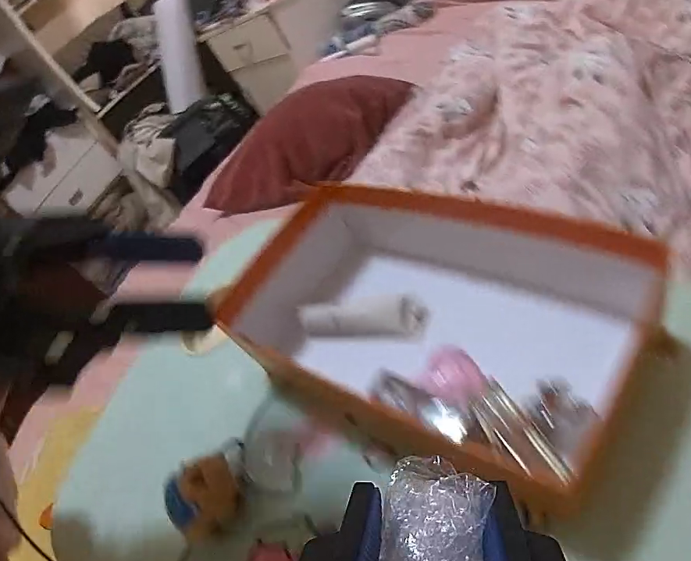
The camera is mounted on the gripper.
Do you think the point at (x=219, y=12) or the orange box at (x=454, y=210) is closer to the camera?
the orange box at (x=454, y=210)

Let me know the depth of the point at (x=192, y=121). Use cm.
around 182.9 cm

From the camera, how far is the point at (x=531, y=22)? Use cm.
around 90.4 cm

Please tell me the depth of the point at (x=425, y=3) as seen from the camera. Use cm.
around 145.3 cm

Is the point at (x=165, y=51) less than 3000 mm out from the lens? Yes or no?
yes

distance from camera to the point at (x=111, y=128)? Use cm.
around 191.6 cm

